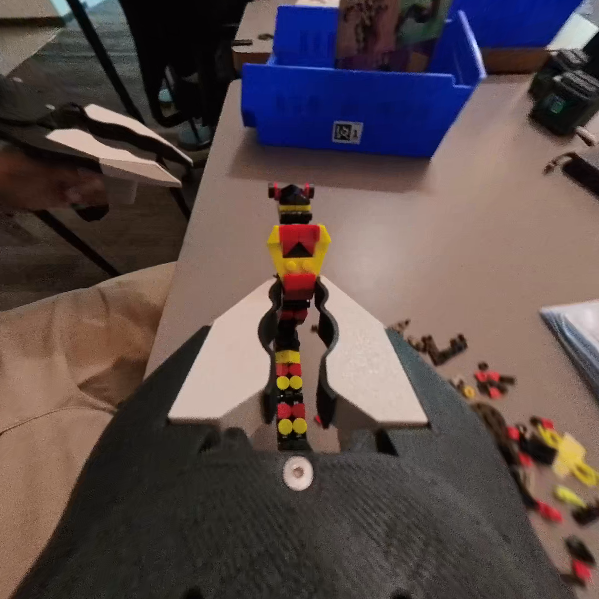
In this picture, how far from the camera is the surface at (467,126) (cm)? Digits only.
41.4

Camera distance of the surface at (465,304) (cm)? Digits only.
26.3

Say the depth of the surface at (232,259). (in cm) Digits only.
29.6

dist the surface at (465,304) to the surface at (337,253) (cm)? Digits only.
14.7

